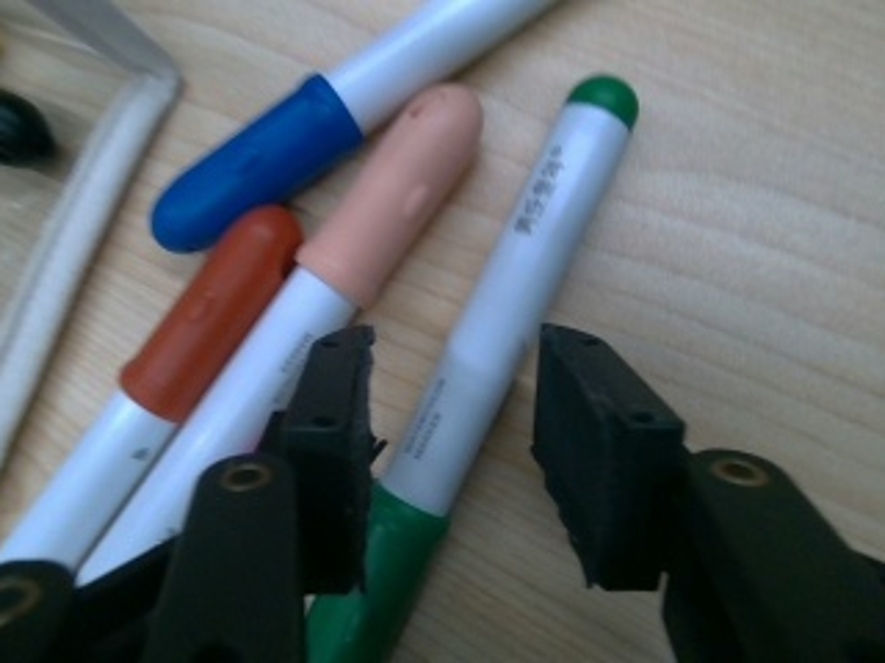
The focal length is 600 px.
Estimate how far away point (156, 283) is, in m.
0.135
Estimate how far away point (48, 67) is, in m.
0.145
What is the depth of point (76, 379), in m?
0.135
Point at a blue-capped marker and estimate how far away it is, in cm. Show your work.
Pixel: (344, 103)
Edge pixels: (325, 76), (367, 134)
Size in the image = sqrt((367 - 325)^2 + (134 - 76)^2) = 72 px
Real size ≈ 1.4 cm
Depth = focal length * real size / size in the image = 600 * 1.4 / 72 = 11.7 cm
